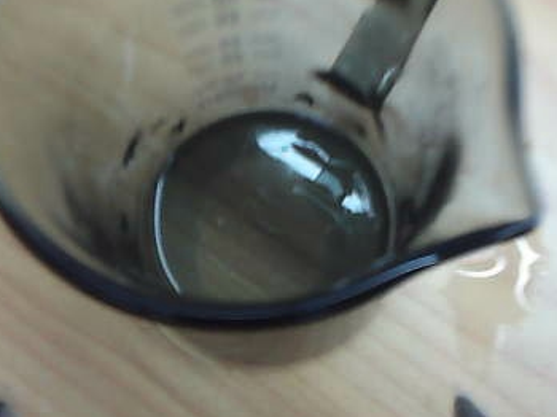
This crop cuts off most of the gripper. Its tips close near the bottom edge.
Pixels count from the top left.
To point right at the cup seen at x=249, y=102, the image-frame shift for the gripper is up.
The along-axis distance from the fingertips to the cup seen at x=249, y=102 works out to 6.0 centimetres.
